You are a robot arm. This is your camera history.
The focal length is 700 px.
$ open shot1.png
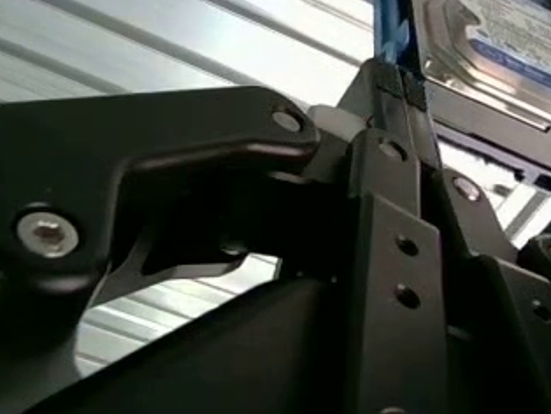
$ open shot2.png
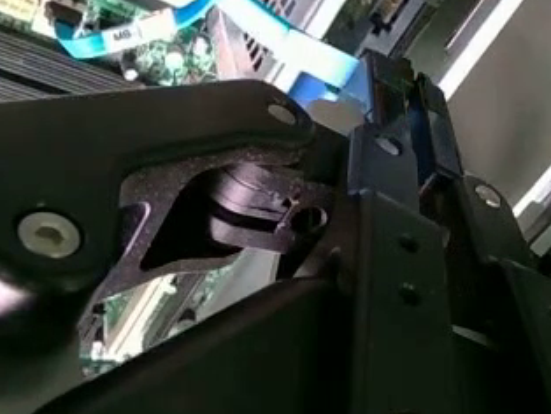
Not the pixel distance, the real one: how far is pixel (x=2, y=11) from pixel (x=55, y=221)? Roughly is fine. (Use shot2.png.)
Approximately 236 mm.

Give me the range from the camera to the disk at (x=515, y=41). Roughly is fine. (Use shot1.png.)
Roughly 255 mm from the viewpoint.

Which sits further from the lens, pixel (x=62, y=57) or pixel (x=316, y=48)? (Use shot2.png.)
Probably pixel (x=62, y=57).

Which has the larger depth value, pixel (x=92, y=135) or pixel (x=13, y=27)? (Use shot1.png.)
Pixel (x=13, y=27) is more distant.

